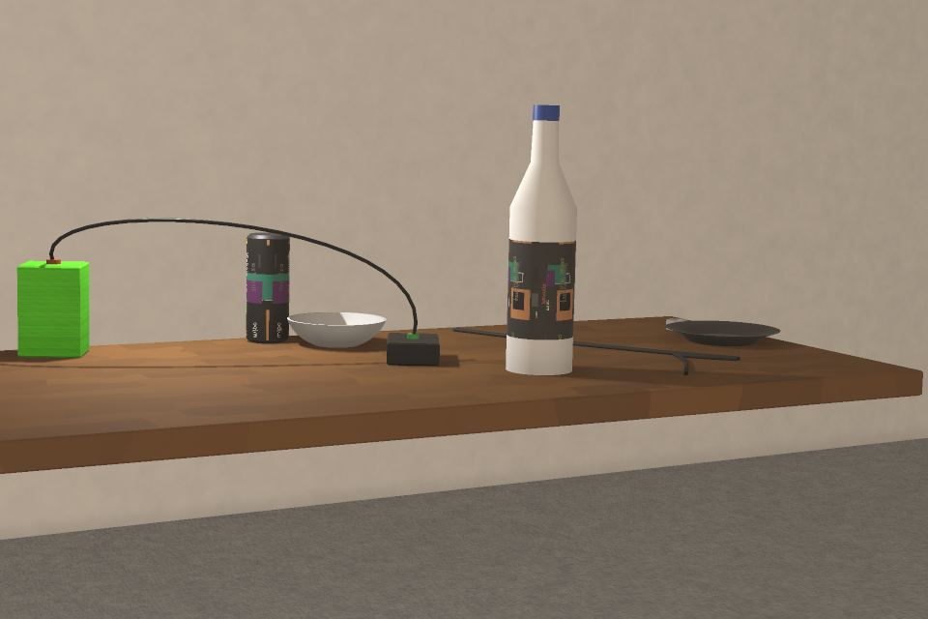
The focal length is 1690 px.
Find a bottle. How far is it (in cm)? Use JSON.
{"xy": [541, 259], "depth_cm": 188.2}
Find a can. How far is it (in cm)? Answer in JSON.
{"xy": [268, 287], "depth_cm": 207.5}
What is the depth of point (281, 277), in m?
2.081
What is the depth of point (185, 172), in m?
4.296
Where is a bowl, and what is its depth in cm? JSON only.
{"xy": [336, 333], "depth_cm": 203.6}
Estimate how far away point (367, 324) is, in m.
2.046
